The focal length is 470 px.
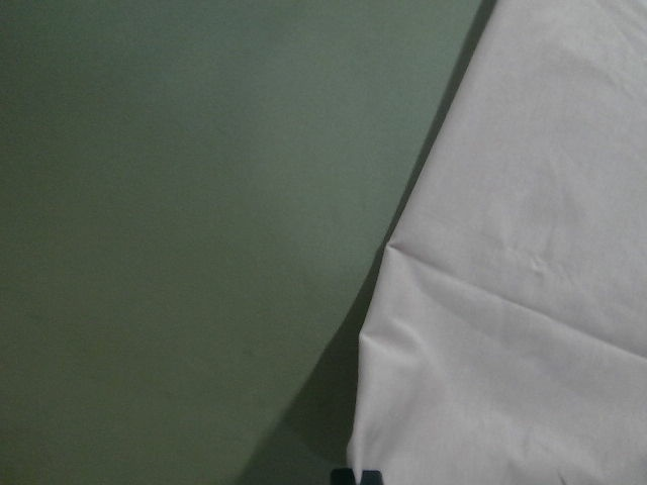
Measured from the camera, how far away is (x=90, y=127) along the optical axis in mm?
196

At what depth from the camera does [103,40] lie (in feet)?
0.66

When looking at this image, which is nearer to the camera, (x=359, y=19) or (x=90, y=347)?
(x=90, y=347)

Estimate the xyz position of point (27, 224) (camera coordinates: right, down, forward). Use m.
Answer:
(-0.120, -0.008, 0.190)

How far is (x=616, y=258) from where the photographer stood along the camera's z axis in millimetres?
204

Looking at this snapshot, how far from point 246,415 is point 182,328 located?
0.04 m

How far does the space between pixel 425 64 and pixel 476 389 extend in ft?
0.47

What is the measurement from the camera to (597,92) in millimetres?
212

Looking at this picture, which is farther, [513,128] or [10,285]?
[513,128]

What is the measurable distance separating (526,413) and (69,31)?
0.823 feet

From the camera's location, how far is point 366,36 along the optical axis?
8.20 inches

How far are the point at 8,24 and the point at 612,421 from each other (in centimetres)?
30.5

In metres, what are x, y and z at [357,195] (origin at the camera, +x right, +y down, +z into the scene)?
(0.014, -0.021, 0.200)

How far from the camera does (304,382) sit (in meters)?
0.19

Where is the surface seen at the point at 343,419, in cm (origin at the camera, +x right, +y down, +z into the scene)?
(0.8, 7.1, 19.0)

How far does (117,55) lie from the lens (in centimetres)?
20.0

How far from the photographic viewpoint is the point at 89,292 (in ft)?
0.62

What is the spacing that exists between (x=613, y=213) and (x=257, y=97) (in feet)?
0.54

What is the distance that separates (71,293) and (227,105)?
0.329ft

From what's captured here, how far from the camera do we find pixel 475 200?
7.99 inches
